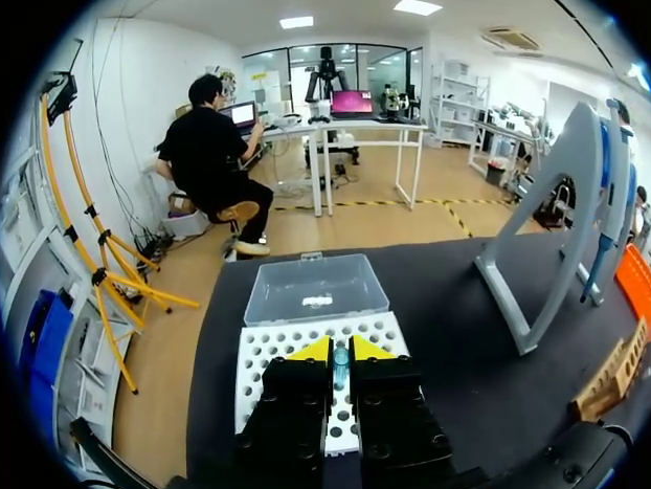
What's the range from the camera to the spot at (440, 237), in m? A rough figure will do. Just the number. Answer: 1.52
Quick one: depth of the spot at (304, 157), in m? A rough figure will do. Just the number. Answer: 3.11
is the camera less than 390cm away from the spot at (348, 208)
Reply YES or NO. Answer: YES
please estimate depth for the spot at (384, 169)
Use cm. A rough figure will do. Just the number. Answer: 257
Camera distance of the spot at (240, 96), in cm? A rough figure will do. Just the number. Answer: 382
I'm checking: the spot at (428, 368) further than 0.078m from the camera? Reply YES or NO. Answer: YES
